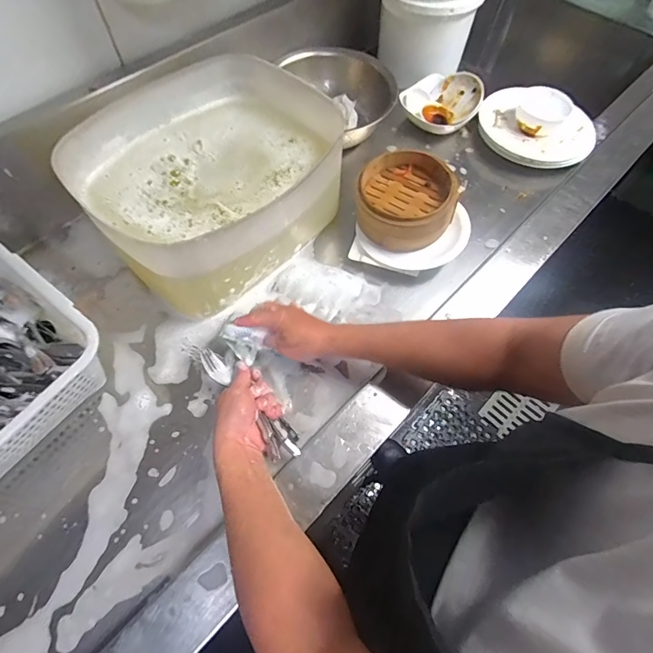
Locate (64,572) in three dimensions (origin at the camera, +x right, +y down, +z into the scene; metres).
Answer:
(-0.318, 0.300, 0.483)

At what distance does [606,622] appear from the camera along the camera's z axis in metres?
0.19

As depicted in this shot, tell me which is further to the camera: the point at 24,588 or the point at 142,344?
the point at 142,344

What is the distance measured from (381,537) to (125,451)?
366 mm

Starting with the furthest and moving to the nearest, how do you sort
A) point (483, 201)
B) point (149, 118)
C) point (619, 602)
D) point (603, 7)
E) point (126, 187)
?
1. point (603, 7)
2. point (483, 201)
3. point (149, 118)
4. point (126, 187)
5. point (619, 602)

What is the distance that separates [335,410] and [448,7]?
78.6 cm

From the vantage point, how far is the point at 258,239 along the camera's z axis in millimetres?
545

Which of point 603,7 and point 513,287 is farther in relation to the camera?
point 603,7

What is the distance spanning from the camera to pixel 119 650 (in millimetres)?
422

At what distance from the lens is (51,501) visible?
518 millimetres

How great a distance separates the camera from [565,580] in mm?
225

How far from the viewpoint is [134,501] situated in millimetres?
514

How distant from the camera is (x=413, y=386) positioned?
23.31 inches

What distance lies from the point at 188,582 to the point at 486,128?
94.0cm

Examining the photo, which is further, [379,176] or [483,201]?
[483,201]

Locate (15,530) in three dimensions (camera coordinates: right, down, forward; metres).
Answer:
(-0.392, 0.257, 0.500)

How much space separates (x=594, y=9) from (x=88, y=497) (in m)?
1.80

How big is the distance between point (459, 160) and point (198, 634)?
2.941 feet

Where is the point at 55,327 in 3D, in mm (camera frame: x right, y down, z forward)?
(-415, 2, 607)

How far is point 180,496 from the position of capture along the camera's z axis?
0.52 m

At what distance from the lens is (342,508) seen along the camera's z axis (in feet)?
1.75

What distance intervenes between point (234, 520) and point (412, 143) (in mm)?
809

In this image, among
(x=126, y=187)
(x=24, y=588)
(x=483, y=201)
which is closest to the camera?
(x=24, y=588)
